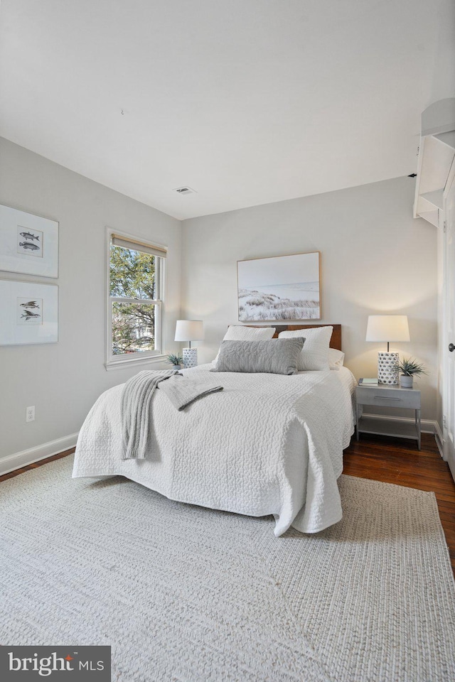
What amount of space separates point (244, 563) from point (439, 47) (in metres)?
2.76

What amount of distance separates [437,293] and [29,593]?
146 inches

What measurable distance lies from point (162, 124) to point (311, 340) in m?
2.18

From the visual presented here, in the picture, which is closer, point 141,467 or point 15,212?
point 141,467

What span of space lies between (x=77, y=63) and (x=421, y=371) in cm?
357

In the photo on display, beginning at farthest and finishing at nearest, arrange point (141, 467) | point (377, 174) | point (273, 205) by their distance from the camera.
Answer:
1. point (273, 205)
2. point (377, 174)
3. point (141, 467)

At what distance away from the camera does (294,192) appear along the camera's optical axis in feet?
12.5

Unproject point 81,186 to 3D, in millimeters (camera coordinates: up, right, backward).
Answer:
(1479, -1397, -3291)

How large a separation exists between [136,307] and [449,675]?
3806 millimetres

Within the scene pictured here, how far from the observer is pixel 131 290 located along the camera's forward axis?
4.03 m

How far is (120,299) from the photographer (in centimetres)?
382

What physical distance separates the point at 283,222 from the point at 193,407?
2.84m

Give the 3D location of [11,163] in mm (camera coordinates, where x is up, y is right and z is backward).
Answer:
(1390, -1684, -2686)

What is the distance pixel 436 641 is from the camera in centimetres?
115

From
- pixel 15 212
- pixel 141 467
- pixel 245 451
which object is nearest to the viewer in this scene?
pixel 245 451

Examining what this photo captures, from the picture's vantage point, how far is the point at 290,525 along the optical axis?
5.73ft

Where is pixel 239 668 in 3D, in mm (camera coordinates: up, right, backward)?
(-1025, 37, -1075)

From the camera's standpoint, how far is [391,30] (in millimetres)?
1712

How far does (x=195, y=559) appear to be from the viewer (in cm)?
159

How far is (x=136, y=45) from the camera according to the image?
1.79 metres

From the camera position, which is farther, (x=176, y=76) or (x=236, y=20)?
(x=176, y=76)

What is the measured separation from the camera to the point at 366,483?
232 centimetres

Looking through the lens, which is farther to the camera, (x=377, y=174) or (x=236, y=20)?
(x=377, y=174)
